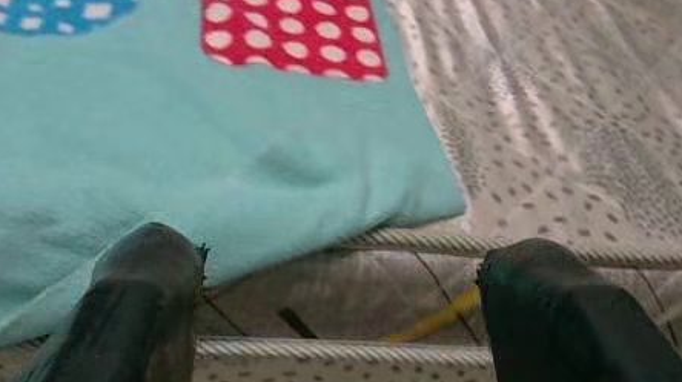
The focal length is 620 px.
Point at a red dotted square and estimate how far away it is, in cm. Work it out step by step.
Position in the image: (289, 20)
Edge pixels: (201, 8), (376, 28)
Span in the image = √((376 − 201)² + (28 − 8)²) = 176 px
Real span ≈ 13.6 cm
Distance = focal length × real span ÷ span in the image = 620 × 13.6 ÷ 176 = 47.9 cm
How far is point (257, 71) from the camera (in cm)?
41.6
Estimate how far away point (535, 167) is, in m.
0.420
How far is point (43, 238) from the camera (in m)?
0.298
